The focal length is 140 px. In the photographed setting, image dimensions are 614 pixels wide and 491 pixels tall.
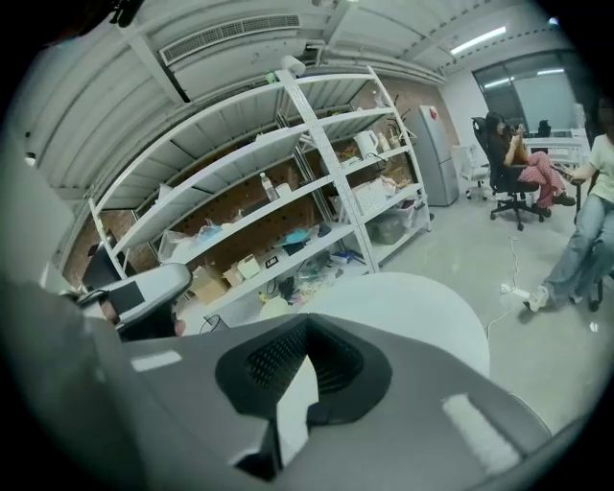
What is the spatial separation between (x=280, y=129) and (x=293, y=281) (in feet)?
4.398

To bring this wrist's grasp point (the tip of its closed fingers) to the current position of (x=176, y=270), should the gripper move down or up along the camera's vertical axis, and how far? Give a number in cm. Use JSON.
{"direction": "up", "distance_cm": 3.0}

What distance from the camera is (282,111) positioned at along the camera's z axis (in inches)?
46.31

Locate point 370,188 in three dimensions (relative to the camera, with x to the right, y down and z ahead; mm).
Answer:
(521, -465, 1119)

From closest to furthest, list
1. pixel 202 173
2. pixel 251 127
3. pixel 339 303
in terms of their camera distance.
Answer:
pixel 339 303
pixel 202 173
pixel 251 127

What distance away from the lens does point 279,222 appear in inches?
62.12

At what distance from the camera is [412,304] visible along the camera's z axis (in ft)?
0.928

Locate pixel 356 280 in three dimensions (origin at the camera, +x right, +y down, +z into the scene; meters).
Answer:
(0.156, 0.120, 0.453)

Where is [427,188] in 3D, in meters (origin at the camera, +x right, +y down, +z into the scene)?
(1.794, -0.838, 1.753)

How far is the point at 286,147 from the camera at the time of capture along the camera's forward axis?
1077 millimetres

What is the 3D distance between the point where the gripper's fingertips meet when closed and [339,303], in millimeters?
332

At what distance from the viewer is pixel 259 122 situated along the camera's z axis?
1.157m

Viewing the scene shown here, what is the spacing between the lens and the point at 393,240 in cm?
128.7

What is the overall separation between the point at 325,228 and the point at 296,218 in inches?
21.49

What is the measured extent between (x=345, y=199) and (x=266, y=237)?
3.121 ft

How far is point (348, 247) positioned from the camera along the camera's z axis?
166.1 cm

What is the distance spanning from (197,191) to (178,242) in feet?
1.345

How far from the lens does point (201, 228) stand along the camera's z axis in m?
0.864

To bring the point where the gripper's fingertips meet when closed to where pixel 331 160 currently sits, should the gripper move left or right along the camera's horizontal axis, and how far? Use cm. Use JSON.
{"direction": "right", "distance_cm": 17.2}

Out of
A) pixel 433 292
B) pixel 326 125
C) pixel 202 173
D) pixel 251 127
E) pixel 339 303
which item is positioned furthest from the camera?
pixel 251 127

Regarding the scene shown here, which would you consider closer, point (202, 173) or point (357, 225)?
point (202, 173)

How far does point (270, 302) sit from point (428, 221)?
6.034ft

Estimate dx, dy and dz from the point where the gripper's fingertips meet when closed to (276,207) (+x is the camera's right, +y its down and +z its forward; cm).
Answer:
(-20.4, -29.3, 82.4)

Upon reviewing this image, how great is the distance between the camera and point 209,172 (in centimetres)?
75.9

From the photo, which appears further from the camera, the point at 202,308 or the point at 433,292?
the point at 202,308

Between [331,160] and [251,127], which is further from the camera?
[251,127]

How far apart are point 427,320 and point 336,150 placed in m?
1.845
